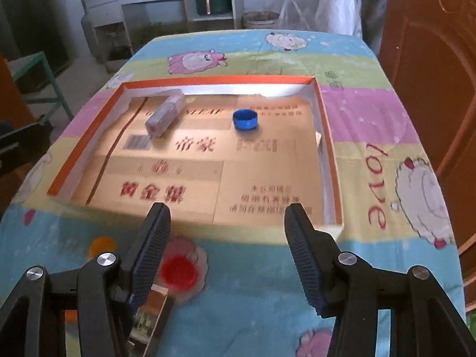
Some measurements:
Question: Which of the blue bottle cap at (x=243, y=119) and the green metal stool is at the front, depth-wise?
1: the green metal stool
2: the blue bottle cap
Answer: 2

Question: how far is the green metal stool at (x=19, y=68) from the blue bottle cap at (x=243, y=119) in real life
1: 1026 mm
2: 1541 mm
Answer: 2

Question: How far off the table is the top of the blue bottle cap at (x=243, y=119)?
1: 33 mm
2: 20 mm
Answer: 2

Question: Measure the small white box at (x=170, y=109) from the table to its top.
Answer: 27 mm

